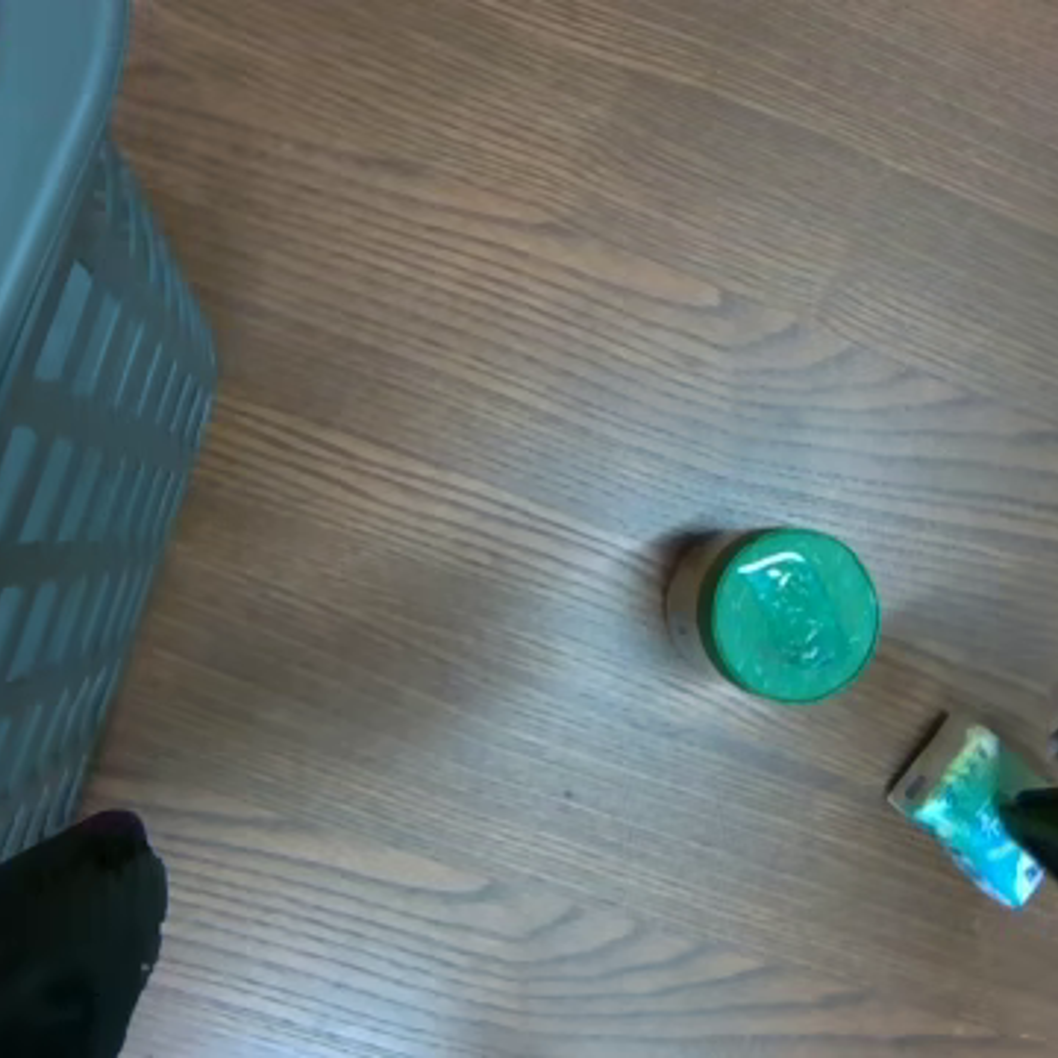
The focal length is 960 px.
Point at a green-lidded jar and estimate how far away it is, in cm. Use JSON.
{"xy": [777, 612], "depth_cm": 35.1}
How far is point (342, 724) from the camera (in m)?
0.408
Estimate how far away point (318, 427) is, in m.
0.410
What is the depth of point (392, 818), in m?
0.410
